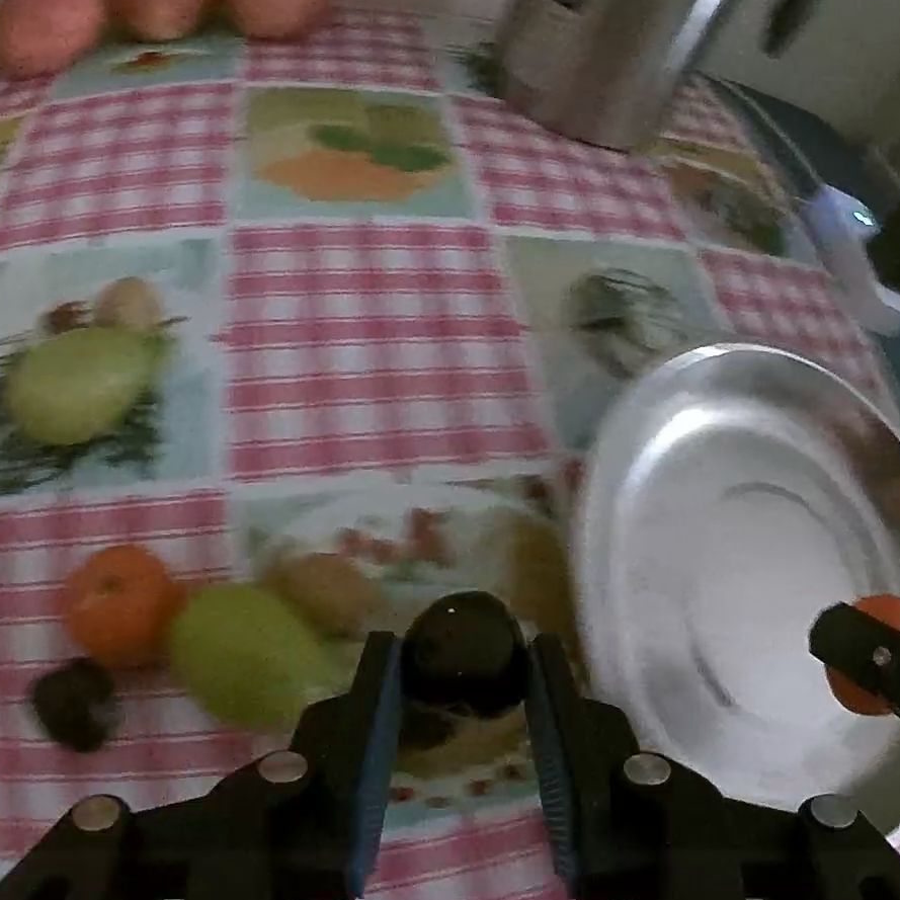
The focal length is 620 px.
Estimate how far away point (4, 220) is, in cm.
21.7
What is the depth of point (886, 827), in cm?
18.0
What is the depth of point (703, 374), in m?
0.24
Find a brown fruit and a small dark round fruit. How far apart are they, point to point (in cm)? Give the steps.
Brown fruit: pixel (330, 589), depth ≈ 18.0 cm
Small dark round fruit: pixel (462, 652), depth ≈ 11.5 cm
Offset in the image plane ≈ 3.8 cm
Depth offset = 18.0 - 11.5 = 6.5 cm
Straight-line distance = √(offset in the image plane² + depth offset²) = √(3.8² + 6.5²) = 7.5 cm
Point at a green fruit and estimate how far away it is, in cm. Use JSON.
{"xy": [244, 665], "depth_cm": 15.2}
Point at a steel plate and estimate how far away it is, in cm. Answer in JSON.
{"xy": [659, 422], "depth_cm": 24.3}
